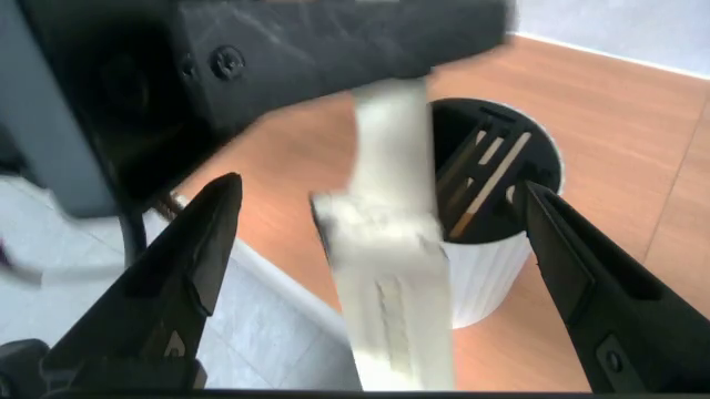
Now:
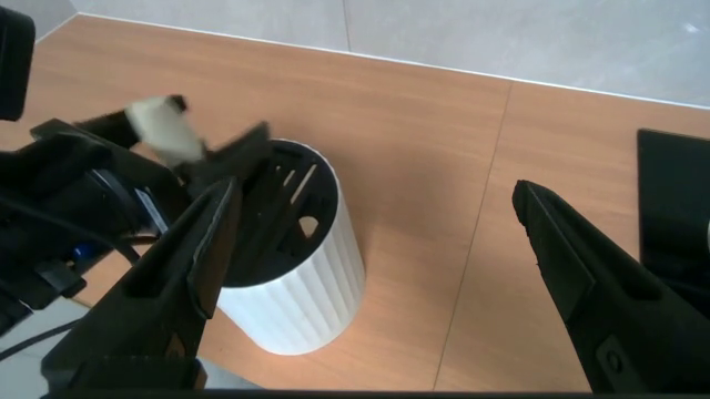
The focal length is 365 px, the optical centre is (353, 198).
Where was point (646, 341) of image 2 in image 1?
on the gripper
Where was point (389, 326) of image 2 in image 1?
[536, 325]
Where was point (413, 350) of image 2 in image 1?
[562, 357]
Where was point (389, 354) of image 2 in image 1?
[534, 354]
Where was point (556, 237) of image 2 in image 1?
on the gripper
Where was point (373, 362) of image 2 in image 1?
[514, 358]
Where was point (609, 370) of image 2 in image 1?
on the gripper
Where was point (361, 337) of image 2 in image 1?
[502, 329]
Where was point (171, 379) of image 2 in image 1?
on the gripper
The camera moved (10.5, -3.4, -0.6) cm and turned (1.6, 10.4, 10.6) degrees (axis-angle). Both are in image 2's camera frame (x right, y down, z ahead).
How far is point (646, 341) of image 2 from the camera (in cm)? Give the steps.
Same point in image 1: it moves with the camera, so can't triangulate
Depth: about 6.6 cm
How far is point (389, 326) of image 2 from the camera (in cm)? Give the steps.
Same point in image 1: (536, 325)
Lens distortion: small
Without the rotation = (536, 325) rotated by (-1.6, -10.4, -10.6) degrees = (480, 299)
Parallax in x = 480 - 389 = 91 px
Pixels from centre = 480 - 353 = 127 px
Depth = (focal length * move right - pixels from centre * move ahead) / parallax = (365 * 10.5 - 127 * (-0.6)) / 91 = (3832.5 - (-76.2)) / 91 = 3908.7 / 91 = 43.0 cm
